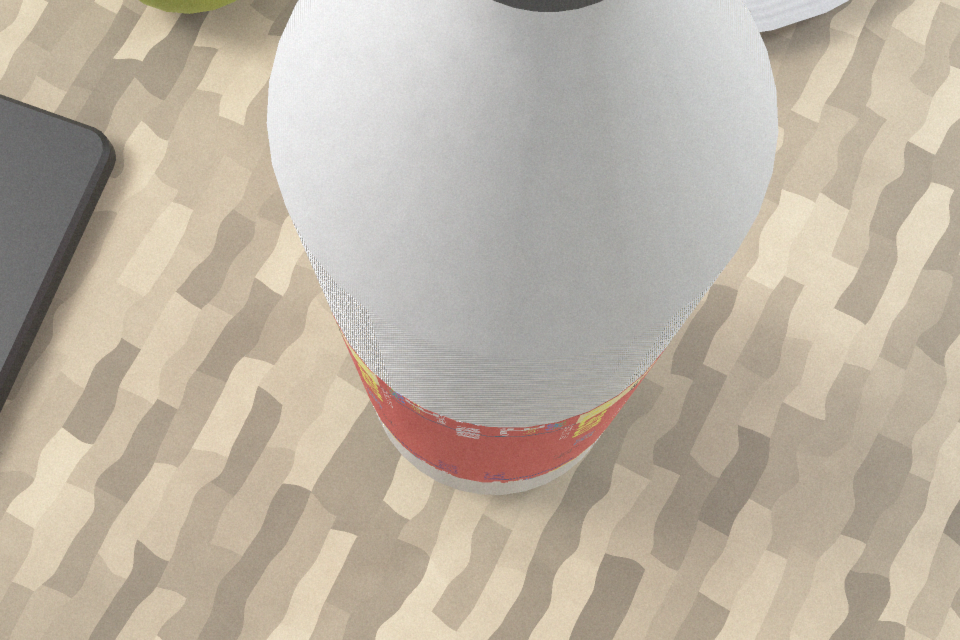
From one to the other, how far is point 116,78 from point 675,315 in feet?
1.04

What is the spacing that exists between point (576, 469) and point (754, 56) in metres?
0.25

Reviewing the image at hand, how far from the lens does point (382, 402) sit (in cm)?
32.1

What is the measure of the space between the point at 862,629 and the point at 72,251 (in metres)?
0.31

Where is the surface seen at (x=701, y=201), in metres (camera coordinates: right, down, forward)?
(0.034, -0.018, 0.191)

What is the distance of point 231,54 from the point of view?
46.6cm

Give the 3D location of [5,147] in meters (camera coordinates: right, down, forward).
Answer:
(-0.170, -0.062, 0.443)

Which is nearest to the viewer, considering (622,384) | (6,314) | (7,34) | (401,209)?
(401,209)

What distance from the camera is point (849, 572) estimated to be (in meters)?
0.42

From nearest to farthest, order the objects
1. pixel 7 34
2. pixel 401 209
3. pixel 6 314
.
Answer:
pixel 401 209
pixel 6 314
pixel 7 34

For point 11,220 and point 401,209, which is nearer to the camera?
point 401,209

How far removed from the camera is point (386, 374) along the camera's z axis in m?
0.26

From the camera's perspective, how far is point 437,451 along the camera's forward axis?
13.54 inches

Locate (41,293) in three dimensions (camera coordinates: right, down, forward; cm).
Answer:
(-15.3, -0.9, 43.2)

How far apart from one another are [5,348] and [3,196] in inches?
2.19

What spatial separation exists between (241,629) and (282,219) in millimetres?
145

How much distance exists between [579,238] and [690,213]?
0.02m

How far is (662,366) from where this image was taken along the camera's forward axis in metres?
0.44

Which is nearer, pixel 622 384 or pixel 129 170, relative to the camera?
pixel 622 384

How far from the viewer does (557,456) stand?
35.0 centimetres

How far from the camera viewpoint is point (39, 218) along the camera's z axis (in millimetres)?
437

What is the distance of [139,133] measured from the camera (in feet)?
1.50
